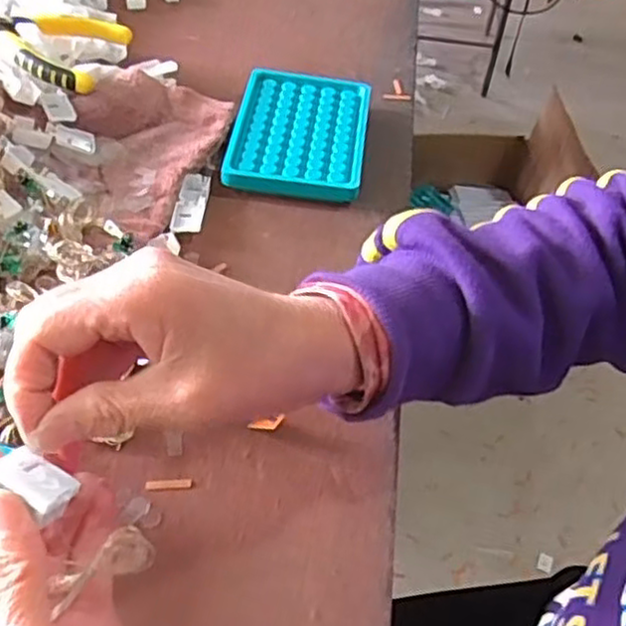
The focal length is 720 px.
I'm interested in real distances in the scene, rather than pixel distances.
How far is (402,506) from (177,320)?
0.995m

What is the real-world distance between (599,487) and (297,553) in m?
1.032

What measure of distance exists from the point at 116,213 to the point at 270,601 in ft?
0.876

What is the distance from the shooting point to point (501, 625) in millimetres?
547

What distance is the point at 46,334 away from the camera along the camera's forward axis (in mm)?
238

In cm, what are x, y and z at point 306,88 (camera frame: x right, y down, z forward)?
(-0.7, -17.9, 57.1)

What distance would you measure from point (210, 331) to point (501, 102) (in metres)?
1.844

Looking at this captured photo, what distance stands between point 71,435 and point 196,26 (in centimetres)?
51.5

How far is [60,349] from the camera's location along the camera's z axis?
0.241 m

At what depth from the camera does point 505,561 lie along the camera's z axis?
1117 mm

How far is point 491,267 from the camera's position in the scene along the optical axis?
0.318 metres

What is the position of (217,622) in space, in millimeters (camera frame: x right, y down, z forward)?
(-42, 133, 314)

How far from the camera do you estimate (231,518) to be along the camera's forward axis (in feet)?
1.144

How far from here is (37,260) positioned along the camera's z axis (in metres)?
0.422

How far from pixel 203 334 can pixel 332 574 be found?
5.93 inches

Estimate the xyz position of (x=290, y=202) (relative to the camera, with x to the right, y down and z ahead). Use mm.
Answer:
(-18, -79, 507)

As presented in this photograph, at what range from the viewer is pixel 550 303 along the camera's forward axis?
0.333m

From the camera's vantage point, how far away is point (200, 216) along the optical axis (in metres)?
0.477
